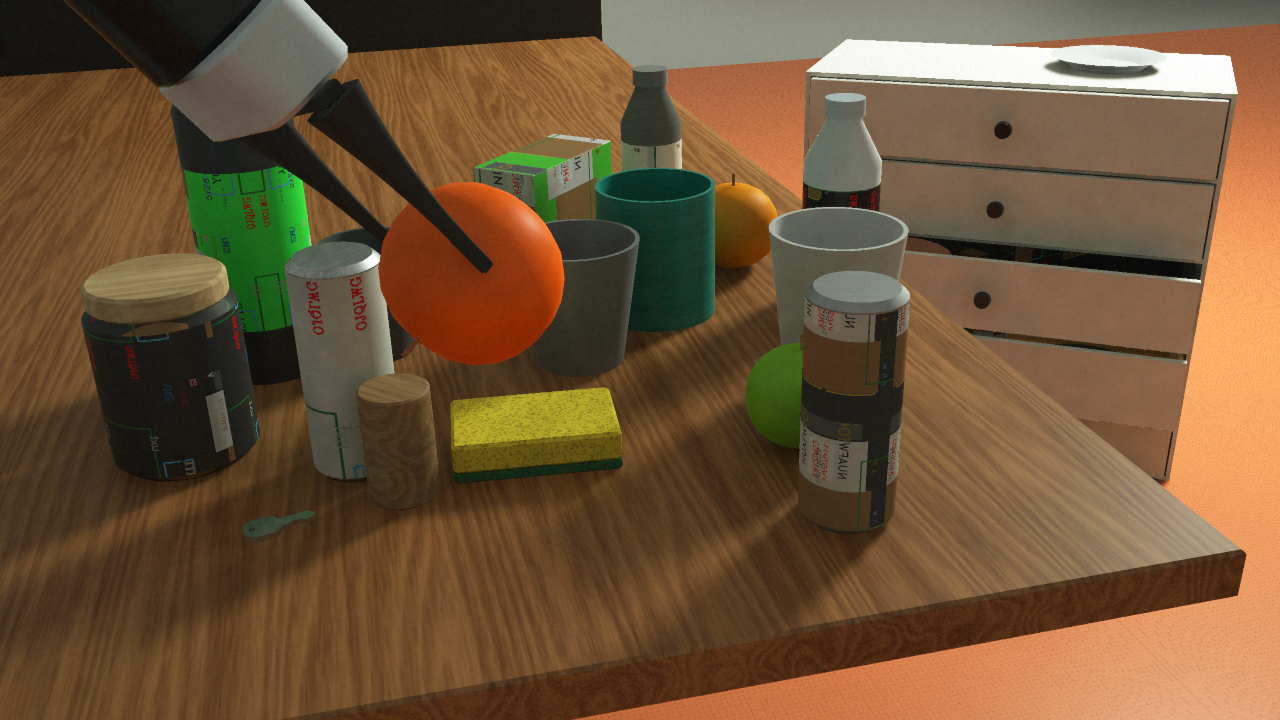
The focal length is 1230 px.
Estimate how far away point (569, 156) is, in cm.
108.5
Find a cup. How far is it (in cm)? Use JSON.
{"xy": [590, 298], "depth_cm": 82.0}
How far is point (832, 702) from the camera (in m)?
1.580
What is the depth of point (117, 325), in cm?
69.2
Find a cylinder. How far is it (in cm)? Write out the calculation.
Position in the image: (398, 440)
Endpoints: (390, 374), (407, 508)
Size in the image = √((407 - 390)² + (508 - 374)²) = 135 px
Physical size ≈ 7.6 cm
Depth = focal length × physical size / size in the image = 1230 × 7.6 / 135 = 69.2 cm
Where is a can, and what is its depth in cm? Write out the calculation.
Position in the image: (338, 346)
Endpoints: (329, 242), (362, 481)
Size in the image = √((362 - 329)² + (481 - 242)²) = 241 px
Physical size ≈ 14.0 cm
Depth = focal length × physical size / size in the image = 1230 × 14.0 / 241 = 71.5 cm
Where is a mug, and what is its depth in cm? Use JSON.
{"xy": [666, 243], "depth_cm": 89.3}
